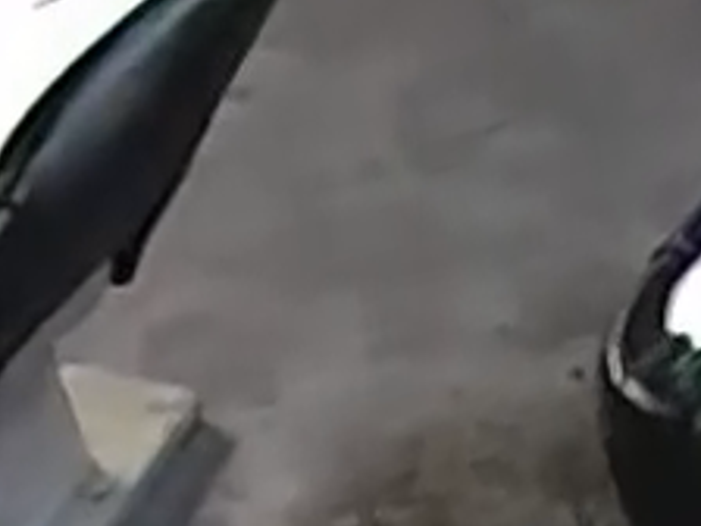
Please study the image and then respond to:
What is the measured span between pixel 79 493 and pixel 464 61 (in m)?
0.415

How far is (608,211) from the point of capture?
1.001 meters

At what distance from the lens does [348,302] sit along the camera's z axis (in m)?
0.891

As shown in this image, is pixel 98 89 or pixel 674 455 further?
pixel 98 89

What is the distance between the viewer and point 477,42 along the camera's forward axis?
1117 millimetres

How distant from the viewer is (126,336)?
90.8 centimetres

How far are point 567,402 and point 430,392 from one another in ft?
0.182

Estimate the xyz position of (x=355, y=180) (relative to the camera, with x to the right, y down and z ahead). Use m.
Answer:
(0.002, -0.039, 0.994)

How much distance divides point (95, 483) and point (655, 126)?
0.361 meters

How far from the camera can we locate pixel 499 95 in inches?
44.05

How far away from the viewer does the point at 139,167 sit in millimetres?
735

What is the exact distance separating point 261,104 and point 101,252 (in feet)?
0.954

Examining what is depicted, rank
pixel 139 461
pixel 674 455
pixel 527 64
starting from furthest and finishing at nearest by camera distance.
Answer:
pixel 527 64, pixel 139 461, pixel 674 455

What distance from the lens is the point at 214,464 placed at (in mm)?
830

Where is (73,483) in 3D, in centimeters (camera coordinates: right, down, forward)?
(-10.2, 8.1, 77.4)

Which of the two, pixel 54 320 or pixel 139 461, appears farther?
pixel 139 461

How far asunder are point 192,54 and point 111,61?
0.033 metres

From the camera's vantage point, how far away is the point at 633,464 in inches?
23.69

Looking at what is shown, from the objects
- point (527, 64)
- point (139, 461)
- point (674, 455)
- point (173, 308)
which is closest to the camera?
point (674, 455)

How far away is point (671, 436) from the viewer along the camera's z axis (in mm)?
587

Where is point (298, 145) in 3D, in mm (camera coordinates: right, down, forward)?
(-25, -57, 1015)

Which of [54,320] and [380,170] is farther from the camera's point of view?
[380,170]

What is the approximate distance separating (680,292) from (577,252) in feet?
1.246
